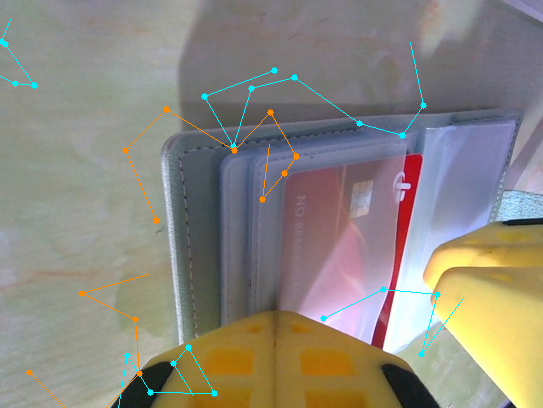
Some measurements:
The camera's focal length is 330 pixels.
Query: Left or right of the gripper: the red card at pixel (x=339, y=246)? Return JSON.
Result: {"answer": "right"}
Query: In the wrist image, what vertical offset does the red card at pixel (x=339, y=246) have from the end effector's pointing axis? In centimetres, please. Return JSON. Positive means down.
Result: {"down_cm": -1.4}
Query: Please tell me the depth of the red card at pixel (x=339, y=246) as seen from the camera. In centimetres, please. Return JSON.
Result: {"answer_cm": 9.8}
